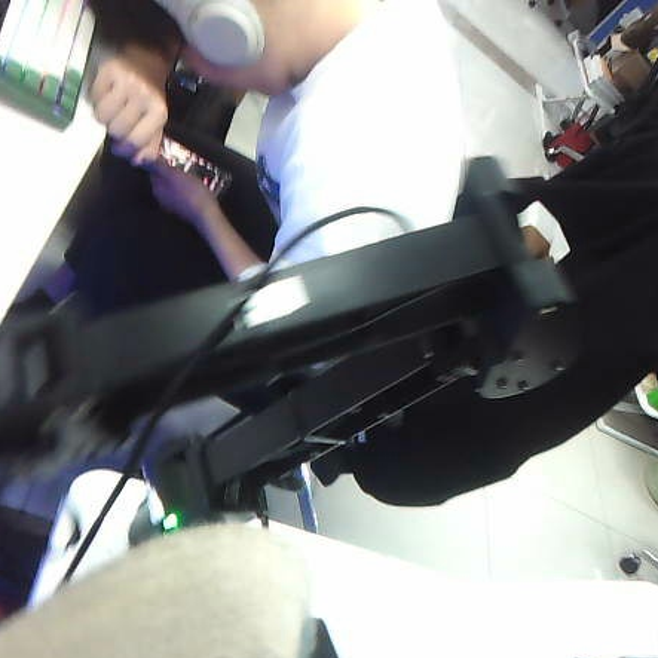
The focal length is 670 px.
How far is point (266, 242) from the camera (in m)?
1.09
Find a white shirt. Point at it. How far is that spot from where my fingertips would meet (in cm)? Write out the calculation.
Where the fingertips would meet: pixel (298, 628), depth: about 9.5 cm
White shirt: pixel (370, 132), depth: about 78.3 cm
Forward = object depth - fingertip depth = 78.3 - 9.5 = 68.8 cm
Right of the fingertips: about 1.6 cm
Down from the fingertips: about -30.0 cm
Total distance = sqrt(forward^2 + right^2 + down^2) = sqrt(68.8^2 + 1.6^2 + (-30.0)^2) = 75.1 cm
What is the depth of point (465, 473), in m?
1.18
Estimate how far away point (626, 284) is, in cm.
105.0
